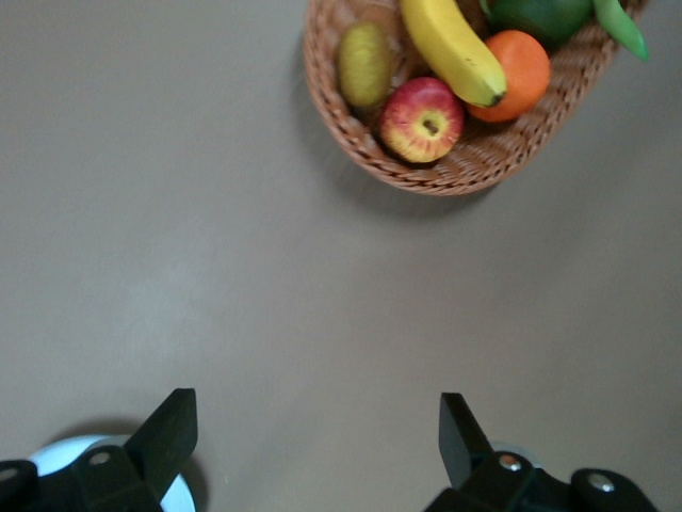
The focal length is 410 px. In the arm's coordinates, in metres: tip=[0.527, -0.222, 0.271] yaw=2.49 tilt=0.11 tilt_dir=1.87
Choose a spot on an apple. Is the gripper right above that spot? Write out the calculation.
Apple: pixel (422, 120)
Where the gripper would land: (310, 279)
Offset right in the image: about 0.098 m
Offset up in the image: about 0.149 m
Image right, in the arm's axes = (cos(yaw), sin(yaw)) = (cos(2.49), sin(2.49)) = (-0.795, 0.606)
Image up, in the arm's axes = (-sin(yaw), cos(yaw)) = (-0.606, -0.795)
Move = offset right * image right + offset up * image up = 0.098 * (-0.795, 0.606) + 0.149 * (-0.606, -0.795) = (-0.168, -0.059) m
Target = tip + move = (0.527, -0.222) + (-0.168, -0.059) = (0.359, -0.281) m
Distance to move = sqrt((-0.168)^2 + (-0.059)^2) = 0.178 m
Lined up (within 0.02 m)? 0.178 >= 0.02, so no
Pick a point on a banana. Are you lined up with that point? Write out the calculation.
Banana: pixel (454, 48)
Where the gripper would land: (310, 279)
Offset right in the image: about 0.118 m
Offset up in the image: about 0.201 m
Image right, in the arm's axes = (cos(yaw), sin(yaw)) = (cos(2.49), sin(2.49)) = (-0.795, 0.606)
Image up, in the arm's axes = (-sin(yaw), cos(yaw)) = (-0.606, -0.795)
Move = offset right * image right + offset up * image up = 0.118 * (-0.795, 0.606) + 0.201 * (-0.606, -0.795) = (-0.216, -0.088) m
Target = tip + move = (0.527, -0.222) + (-0.216, -0.088) = (0.311, -0.310) m
Distance to move = sqrt((-0.216)^2 + (-0.088)^2) = 0.233 m
Lined up (within 0.02 m)? 0.233 >= 0.02, so no
